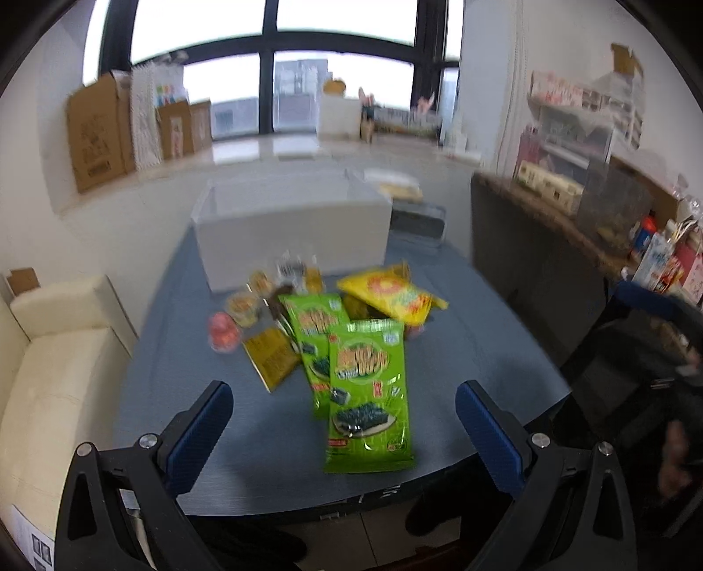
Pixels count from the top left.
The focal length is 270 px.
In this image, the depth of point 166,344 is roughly 294 mm.
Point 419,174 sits 711 mm from the camera.
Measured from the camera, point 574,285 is 975 mm away.
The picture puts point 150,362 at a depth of 268 mm.
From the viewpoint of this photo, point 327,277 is 420 mm away.
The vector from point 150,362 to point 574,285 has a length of 1547 mm.
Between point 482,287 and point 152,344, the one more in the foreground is point 152,344.
